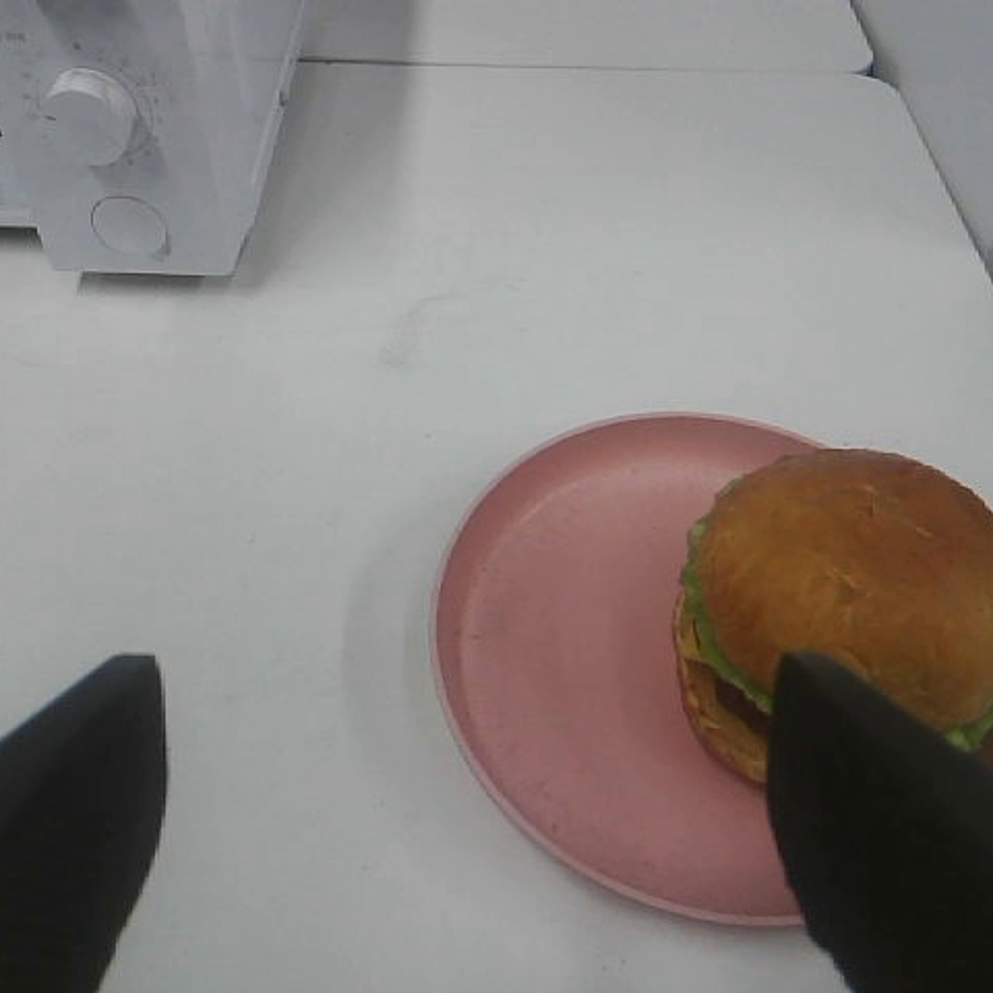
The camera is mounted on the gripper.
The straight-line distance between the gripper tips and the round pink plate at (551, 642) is 27.1 centimeters.
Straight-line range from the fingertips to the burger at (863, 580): 19.9 centimeters.
